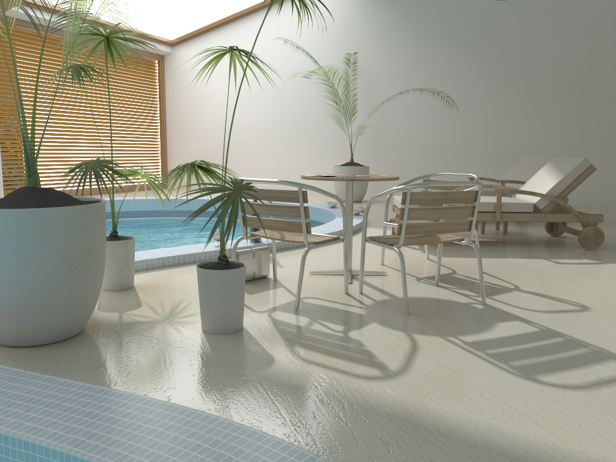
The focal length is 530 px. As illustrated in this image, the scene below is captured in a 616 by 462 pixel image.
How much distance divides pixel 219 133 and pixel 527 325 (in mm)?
9803

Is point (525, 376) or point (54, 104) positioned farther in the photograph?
point (54, 104)

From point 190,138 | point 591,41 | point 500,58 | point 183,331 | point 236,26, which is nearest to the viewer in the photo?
point 183,331

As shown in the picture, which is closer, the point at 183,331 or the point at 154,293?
the point at 183,331

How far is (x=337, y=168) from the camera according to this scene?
941cm

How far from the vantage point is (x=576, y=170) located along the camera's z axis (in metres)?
4.98

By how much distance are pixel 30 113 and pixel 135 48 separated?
285cm

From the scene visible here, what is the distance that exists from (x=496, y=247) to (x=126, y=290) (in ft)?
11.2

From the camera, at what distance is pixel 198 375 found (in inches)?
84.3

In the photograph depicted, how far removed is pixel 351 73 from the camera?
10.3m

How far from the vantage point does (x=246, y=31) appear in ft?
36.4

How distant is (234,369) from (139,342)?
57 cm

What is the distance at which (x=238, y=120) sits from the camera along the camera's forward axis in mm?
11465

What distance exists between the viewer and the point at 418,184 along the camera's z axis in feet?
9.52

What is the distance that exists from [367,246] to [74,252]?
3.17m

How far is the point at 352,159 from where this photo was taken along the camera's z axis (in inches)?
376

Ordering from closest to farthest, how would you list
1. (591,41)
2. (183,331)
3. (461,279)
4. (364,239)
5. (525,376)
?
(525,376), (183,331), (364,239), (461,279), (591,41)

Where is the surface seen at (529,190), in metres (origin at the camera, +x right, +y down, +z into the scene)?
(2.24, -0.40, 5.39)

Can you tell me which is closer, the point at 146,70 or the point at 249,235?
the point at 249,235

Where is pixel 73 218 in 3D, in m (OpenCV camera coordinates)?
(-1.03, -0.06, 2.34)

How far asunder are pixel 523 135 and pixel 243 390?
851 centimetres

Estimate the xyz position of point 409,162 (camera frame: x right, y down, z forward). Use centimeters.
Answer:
(191, -130, 1007)

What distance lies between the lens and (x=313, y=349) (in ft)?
7.95
